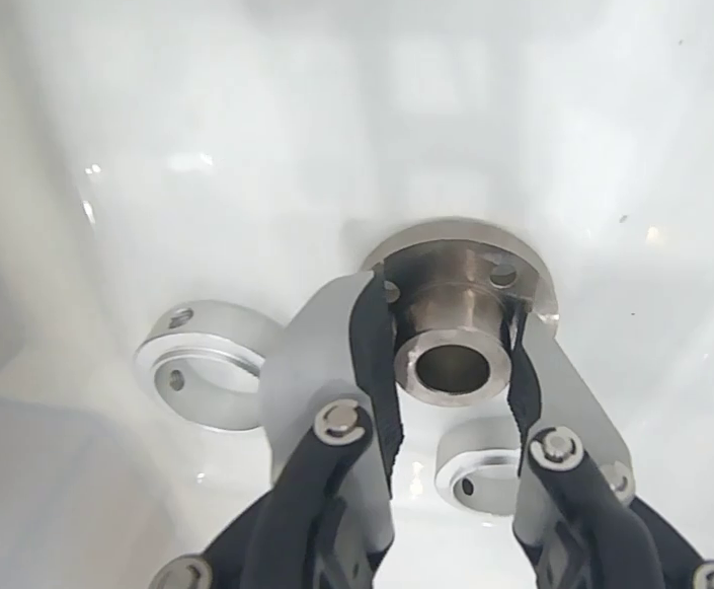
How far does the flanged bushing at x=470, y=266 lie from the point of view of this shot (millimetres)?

The camera is 120 mm from the flanged bushing at x=470, y=266.

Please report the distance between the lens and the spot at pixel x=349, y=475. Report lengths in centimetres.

Its depth is about 8.0 cm.

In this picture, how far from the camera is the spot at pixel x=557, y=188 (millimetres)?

It's about 107 mm away.

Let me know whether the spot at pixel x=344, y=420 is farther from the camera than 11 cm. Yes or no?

no

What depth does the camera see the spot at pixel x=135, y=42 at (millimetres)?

The depth is 110 mm.

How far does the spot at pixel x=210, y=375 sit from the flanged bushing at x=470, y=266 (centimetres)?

Somewhere around 10.1 cm.

